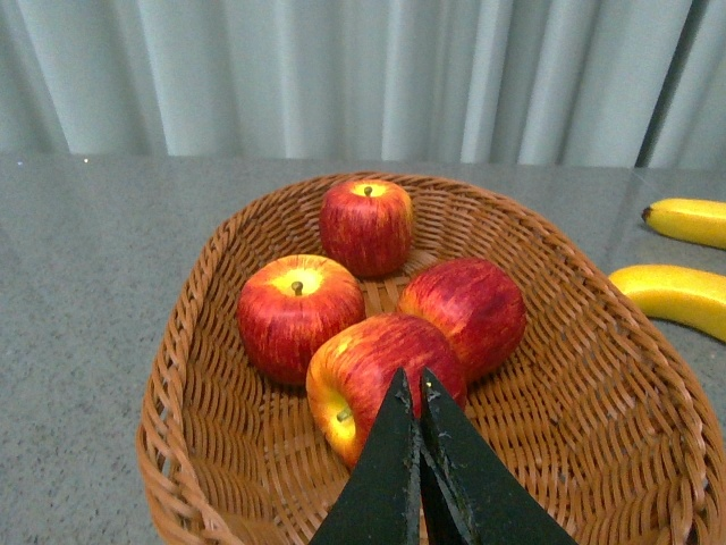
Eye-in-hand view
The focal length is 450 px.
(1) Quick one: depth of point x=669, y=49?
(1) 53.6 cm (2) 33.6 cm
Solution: 1
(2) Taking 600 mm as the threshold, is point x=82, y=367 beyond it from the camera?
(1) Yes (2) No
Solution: 2
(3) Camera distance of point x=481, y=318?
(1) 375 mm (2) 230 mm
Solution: 2
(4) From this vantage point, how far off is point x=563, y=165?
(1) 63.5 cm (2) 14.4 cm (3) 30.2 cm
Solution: 1
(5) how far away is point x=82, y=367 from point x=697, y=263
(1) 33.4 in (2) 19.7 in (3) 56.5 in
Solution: 2
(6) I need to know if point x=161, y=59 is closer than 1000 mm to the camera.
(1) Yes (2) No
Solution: 1
